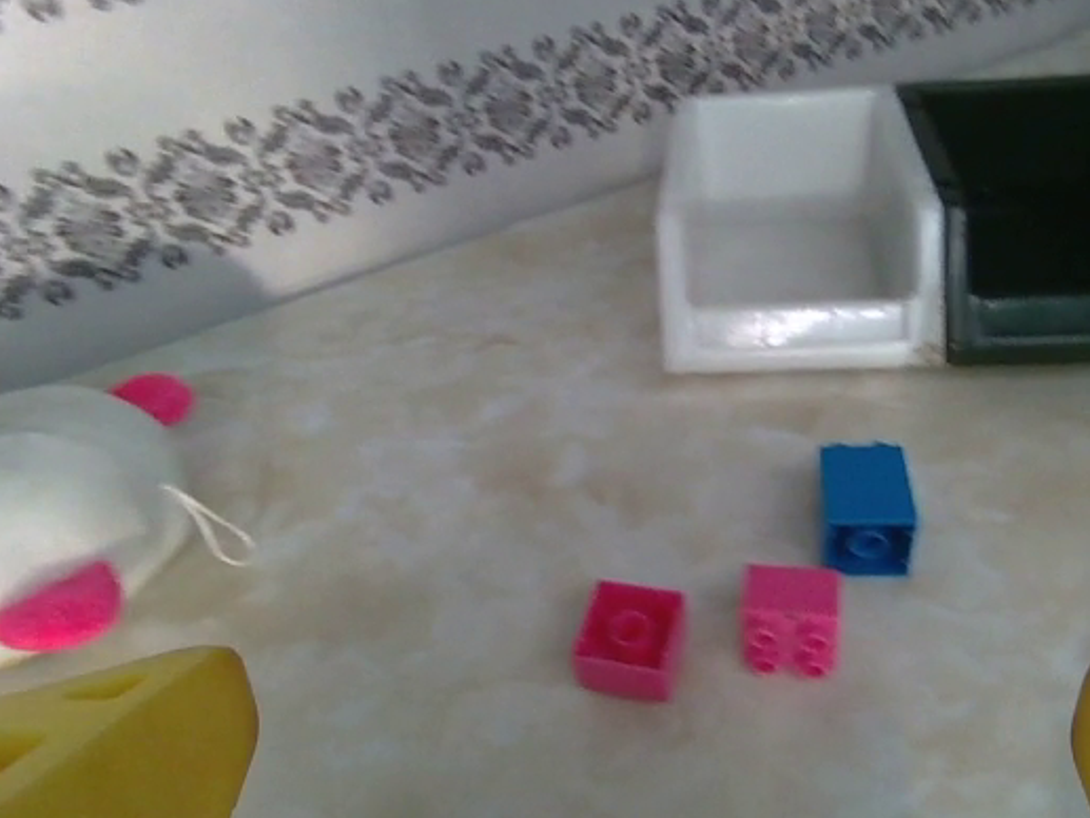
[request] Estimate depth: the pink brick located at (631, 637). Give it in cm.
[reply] 27.7 cm
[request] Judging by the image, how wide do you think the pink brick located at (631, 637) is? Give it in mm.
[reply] 33 mm
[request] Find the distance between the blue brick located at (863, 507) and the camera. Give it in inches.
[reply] 11.4 in
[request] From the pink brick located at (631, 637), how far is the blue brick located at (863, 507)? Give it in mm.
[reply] 92 mm
